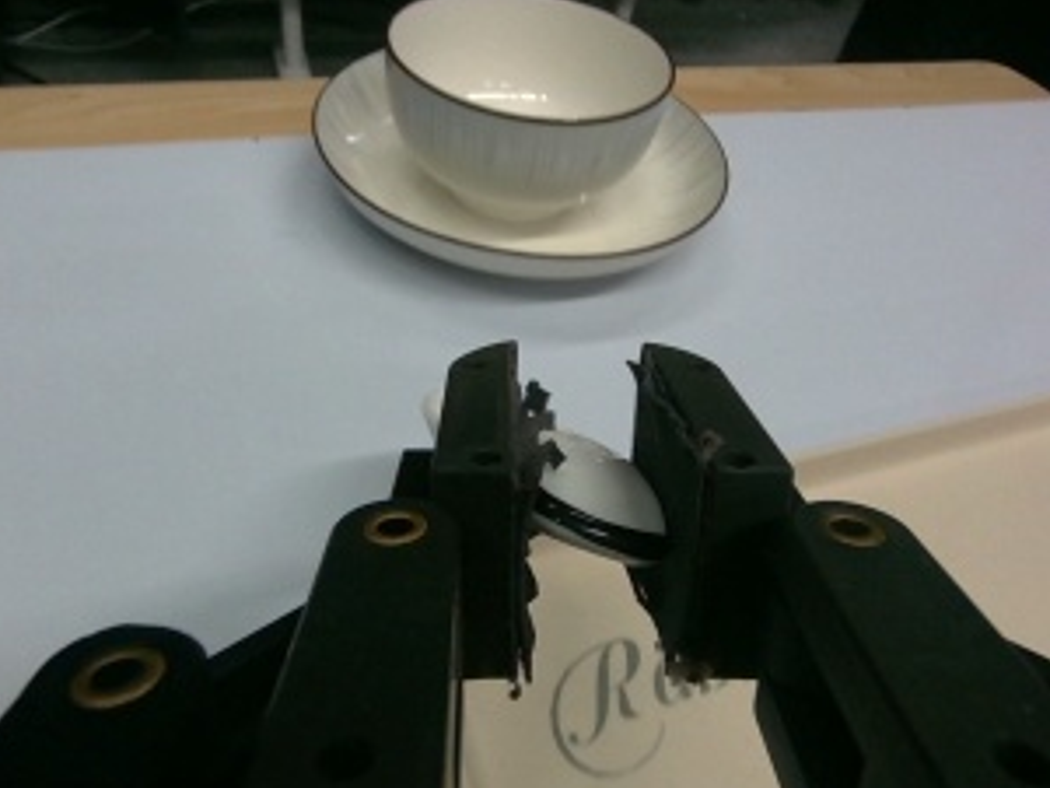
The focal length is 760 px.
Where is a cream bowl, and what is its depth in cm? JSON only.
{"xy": [530, 78], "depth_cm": 34.2}
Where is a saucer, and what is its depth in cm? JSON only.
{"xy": [628, 225], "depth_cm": 33.7}
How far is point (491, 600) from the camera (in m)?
0.08
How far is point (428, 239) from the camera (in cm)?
27.9
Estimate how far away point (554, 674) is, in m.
0.20
